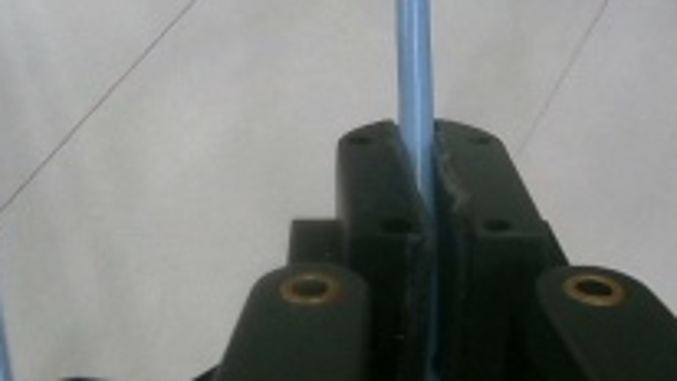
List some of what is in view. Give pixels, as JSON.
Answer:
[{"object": "blue wire", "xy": [412, 1]}]

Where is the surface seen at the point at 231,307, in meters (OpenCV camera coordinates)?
(-0.023, 0.025, 0.154)

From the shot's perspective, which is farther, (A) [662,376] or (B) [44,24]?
(B) [44,24]

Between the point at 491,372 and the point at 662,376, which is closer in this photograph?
the point at 662,376

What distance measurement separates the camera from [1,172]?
0.165 m

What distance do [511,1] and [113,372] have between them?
0.139m

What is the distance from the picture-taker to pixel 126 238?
160mm

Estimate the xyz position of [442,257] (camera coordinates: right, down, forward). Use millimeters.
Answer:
(14, 9, 96)

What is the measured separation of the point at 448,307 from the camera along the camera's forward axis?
0.295 ft

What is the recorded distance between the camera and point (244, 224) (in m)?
0.163

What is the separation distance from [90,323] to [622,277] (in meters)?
0.112

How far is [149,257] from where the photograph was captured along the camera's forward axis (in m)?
0.158

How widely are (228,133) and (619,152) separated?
0.097 metres

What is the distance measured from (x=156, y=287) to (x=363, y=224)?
81 mm

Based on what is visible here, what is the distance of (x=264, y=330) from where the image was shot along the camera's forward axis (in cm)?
7.2

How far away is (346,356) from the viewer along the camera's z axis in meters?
0.068

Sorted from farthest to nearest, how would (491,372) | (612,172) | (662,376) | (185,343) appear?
(612,172)
(185,343)
(491,372)
(662,376)

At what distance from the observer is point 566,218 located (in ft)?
0.555
